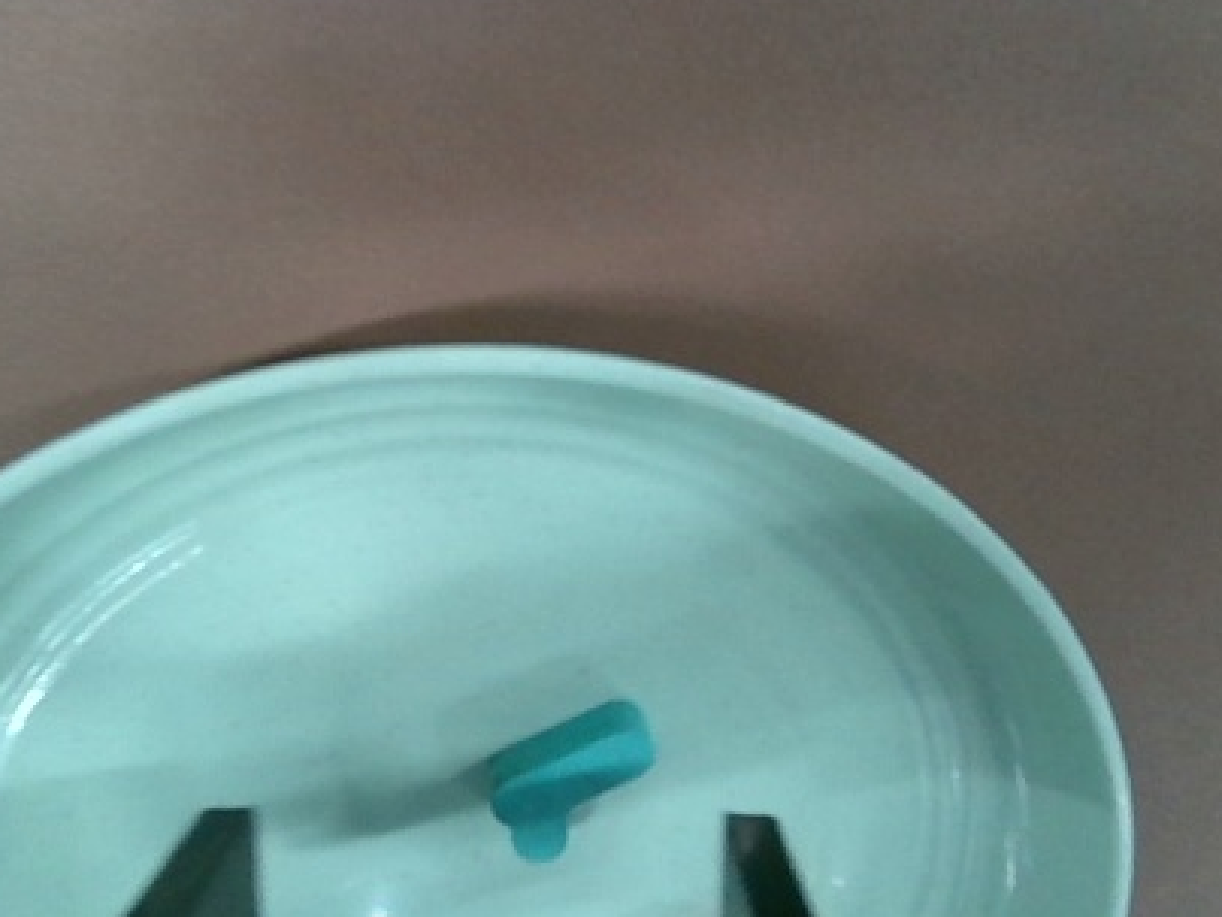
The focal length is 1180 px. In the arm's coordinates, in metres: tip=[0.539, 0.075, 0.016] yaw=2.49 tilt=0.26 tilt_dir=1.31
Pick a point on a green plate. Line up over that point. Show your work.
Green plate: at (385, 531)
Where the gripper would land: (492, 821)
Gap right in the picture: about -0.012 m
Gap up in the picture: about 0.047 m
Picture right, in the arm's axes = (cos(yaw), sin(yaw)) = (cos(2.49), sin(2.49)) = (-0.795, 0.606)
Picture up, in the arm's axes = (-sin(yaw), cos(yaw)) = (-0.606, -0.795)
Move = gap right * picture right + gap up * picture up = -0.012 * (-0.795, 0.606) + 0.047 * (-0.606, -0.795) = (-0.019, -0.045) m
Goal = tip + move = (0.539, 0.075) + (-0.019, -0.045) = (0.520, 0.030) m
Distance to move = sqrt((-0.019)^2 + (-0.045)^2) = 0.049 m
Already lined up (within 0.02 m)? 0.049 >= 0.02, so no
